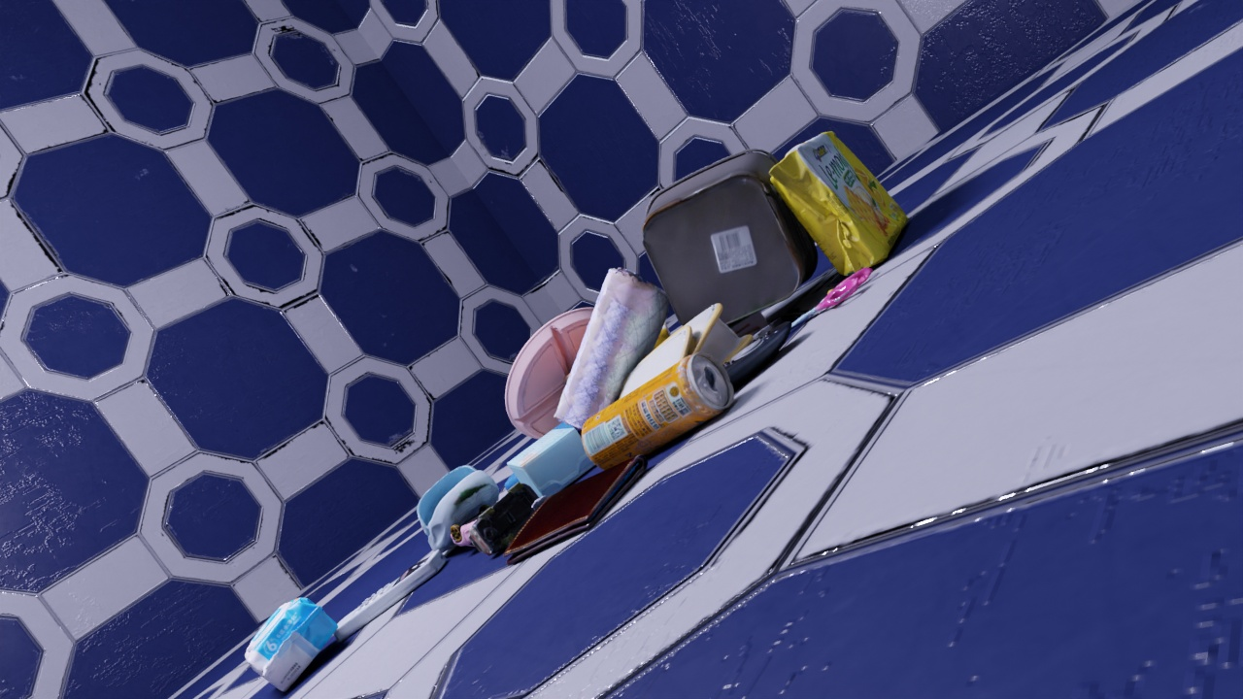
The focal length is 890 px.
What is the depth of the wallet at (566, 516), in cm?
76.5
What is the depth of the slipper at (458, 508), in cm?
110.1
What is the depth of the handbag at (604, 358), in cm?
106.7
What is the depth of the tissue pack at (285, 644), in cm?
102.0
